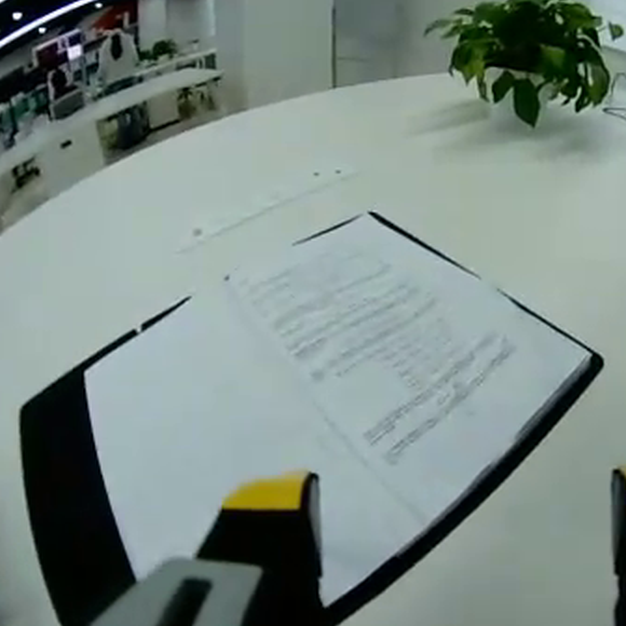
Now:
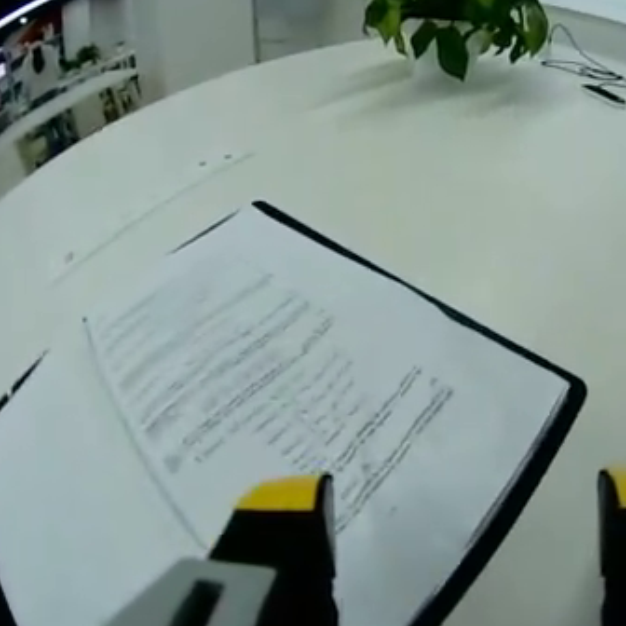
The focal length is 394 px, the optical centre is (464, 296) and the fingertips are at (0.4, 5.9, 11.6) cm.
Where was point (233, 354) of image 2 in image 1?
[365, 314]
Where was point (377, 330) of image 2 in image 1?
[467, 308]
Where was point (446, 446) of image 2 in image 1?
[508, 379]
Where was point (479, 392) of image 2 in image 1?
[532, 350]
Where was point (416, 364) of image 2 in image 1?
[493, 330]
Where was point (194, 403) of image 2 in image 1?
[335, 341]
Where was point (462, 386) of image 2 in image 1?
[522, 346]
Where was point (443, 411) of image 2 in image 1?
[508, 359]
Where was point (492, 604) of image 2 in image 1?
[515, 506]
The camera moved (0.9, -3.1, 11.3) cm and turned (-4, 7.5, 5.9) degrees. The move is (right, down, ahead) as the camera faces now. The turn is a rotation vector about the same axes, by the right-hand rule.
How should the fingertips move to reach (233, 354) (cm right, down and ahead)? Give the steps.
Same point in image 1: (365, 314)
Lens distortion: too large to triangulate
Depth by eye ≈ 19.7 cm
Right of the camera ≈ -13.3 cm
Down from the camera ≈ 3.4 cm
Offset = (right, down, depth) - fingertips = (-13.3, 3.4, 19.7) - (0.4, 5.9, 11.6) = (-13.7, -2.5, 8.1) cm
Between the fingers? no
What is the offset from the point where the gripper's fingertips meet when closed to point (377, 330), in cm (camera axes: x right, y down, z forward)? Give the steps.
Same point in image 1: (467, 308)
Lens distortion: small
Without the rotation = (467, 308) rotated by (4, -7.5, -5.9) degrees = (415, 283)
Disparity in y = 283 - 330 = -47 px
Pixels from centre = 283 - 296 = -13 px
Depth = (focal length × move down - pixels from centre × move ahead) / disparity = (394 × (-3.1) - (-13) × 11.3) / (-47) = (-1221.4 - (-146.9)) / (-47) = -1074.5 / (-47) = 22.9 cm
Right of the camera ≈ -5.2 cm
Down from the camera ≈ 2.0 cm
Offset = (right, down, depth) - fingertips = (-5.2, 2.0, 22.9) - (0.4, 5.9, 11.6) = (-5.6, -3.9, 11.3) cm
Between the fingers? no
